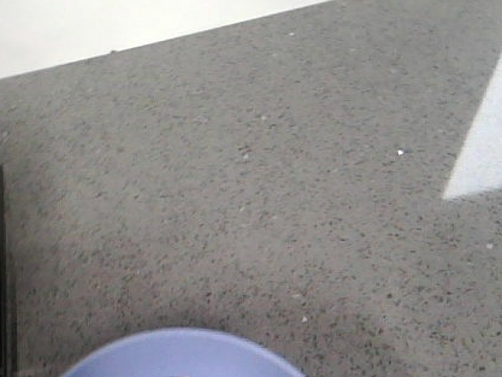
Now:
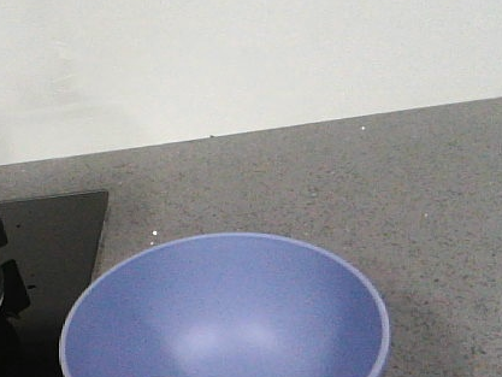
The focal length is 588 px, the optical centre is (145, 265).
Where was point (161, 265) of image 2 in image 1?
[97, 371]
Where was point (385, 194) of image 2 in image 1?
[326, 153]
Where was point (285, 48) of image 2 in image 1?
out of view
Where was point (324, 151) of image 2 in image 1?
[251, 78]
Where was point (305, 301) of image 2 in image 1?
out of view
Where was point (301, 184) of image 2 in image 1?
[230, 139]
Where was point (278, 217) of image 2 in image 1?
[210, 197]
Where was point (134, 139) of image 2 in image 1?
[17, 62]
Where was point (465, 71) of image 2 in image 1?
out of view
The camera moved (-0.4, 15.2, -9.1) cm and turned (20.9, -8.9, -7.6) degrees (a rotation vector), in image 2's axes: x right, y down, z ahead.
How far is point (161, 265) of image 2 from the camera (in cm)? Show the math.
In image 1: (97, 371)
Lens distortion: small
Without the rotation = (97, 371) rotated by (-20.9, 8.9, 7.6) degrees = (158, 617)
Shift in y = 617 - 265 = 352 px
Pixels from centre = 617 - 265 = 352 px
Depth = (focal length * move down - pixels from centre * move ahead) / shift = (588 * 15.2 - 352 * (-9.1)) / 352 = (8937.6 - (-3203.2)) / 352 = 12140.8 / 352 = 34.5 cm
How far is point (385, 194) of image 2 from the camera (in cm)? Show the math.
In image 1: (326, 153)
Lens distortion: small
Without the rotation = (326, 153) rotated by (-20.9, 8.9, 7.6) degrees = (433, 403)
Shift in y = 403 - 194 = 209 px
Pixels from centre = 403 - 265 = 138 px
Depth = (focal length * move down - pixels from centre * move ahead) / shift = (588 * 15.2 - 138 * (-9.1)) / 209 = (8937.6 - (-1255.8)) / 209 = 10193.4 / 209 = 48.8 cm
